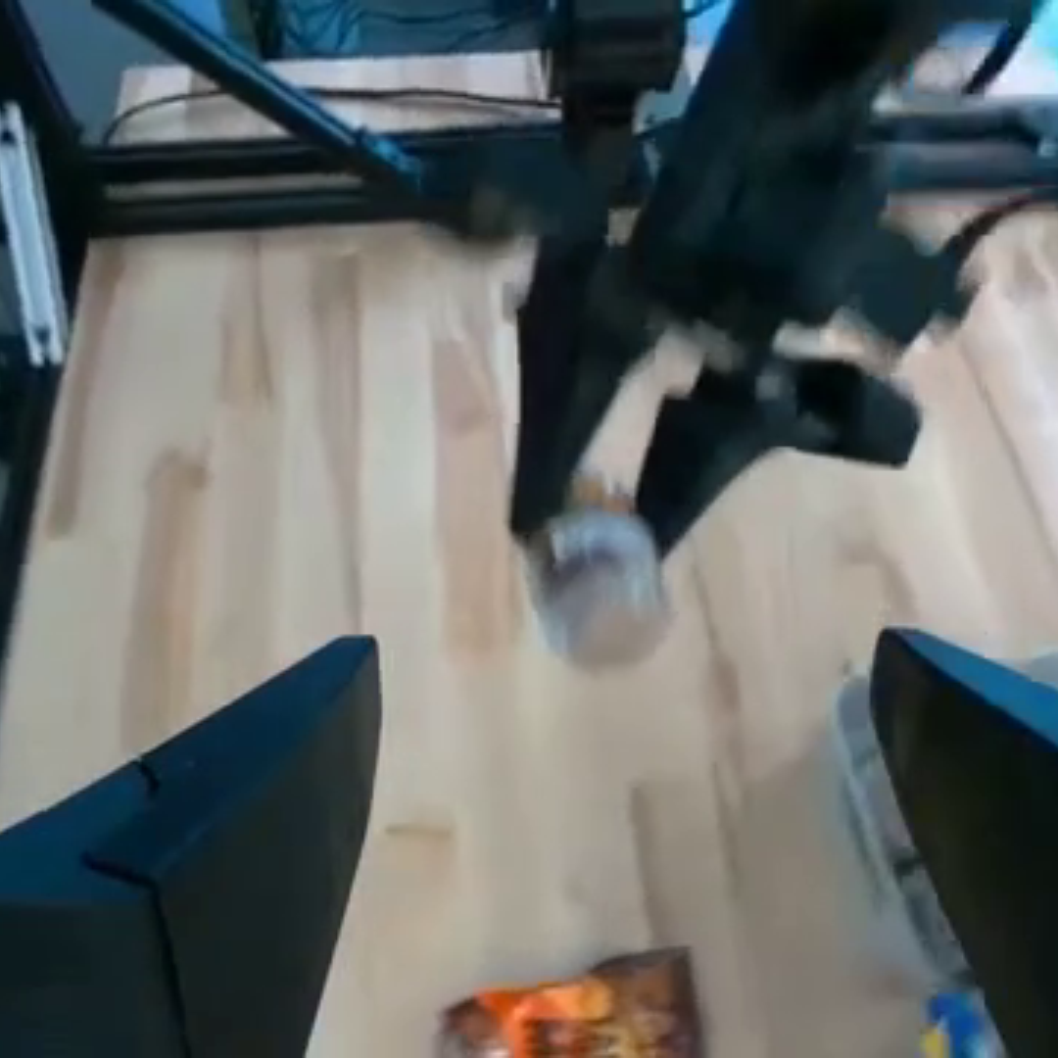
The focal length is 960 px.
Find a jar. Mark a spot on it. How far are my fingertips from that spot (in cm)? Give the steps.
Where the fingertips would meet: at (648, 685), depth ≈ 10.9 cm
Jar: at (598, 577), depth ≈ 29.8 cm
Ahead = object depth - fingertip depth = 29.8 - 10.9 = 18.9 cm
Right of the fingertips ≈ 0.3 cm
Down from the fingertips ≈ -0.2 cm
Straight-line distance = √(ahead² + right² + down²) = √(18.9² + 0.3² + (-0.2)²) = 18.9 cm
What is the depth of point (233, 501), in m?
0.557
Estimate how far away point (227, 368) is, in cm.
60.7
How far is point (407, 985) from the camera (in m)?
0.431
